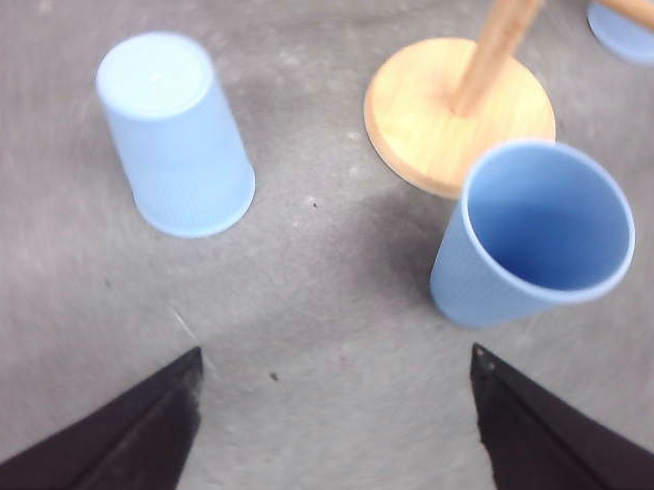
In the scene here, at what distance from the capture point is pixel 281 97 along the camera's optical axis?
0.39 m

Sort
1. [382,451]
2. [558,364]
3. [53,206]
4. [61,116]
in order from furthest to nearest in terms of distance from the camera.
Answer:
[61,116] > [53,206] > [558,364] > [382,451]

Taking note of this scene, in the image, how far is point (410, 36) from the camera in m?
0.42

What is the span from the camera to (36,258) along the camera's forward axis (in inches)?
12.53

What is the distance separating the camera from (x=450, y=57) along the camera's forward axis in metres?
0.40

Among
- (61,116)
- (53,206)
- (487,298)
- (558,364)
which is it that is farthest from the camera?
(61,116)

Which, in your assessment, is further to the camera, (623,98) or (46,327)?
(623,98)

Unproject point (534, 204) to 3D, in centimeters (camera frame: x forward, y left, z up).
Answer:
(28.0, -12.2, 2.4)

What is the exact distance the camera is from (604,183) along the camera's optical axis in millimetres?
240

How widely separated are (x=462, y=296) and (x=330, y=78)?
225 millimetres

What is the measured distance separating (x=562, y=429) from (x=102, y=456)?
0.08 meters

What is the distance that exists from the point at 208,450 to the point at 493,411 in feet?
0.70

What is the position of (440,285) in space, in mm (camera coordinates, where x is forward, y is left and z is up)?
(297, -71, -26)

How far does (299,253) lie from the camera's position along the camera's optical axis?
33.1 cm

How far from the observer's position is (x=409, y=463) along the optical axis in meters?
0.28

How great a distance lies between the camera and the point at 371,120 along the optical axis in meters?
0.37

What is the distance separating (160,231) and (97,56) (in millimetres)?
171

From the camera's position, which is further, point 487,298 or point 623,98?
point 623,98

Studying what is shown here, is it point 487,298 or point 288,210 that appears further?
point 288,210

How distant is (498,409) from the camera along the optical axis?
0.10 metres

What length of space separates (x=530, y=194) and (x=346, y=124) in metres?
0.16

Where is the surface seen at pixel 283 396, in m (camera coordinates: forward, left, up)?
(0.290, 0.026, -0.092)

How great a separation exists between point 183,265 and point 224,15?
0.24m
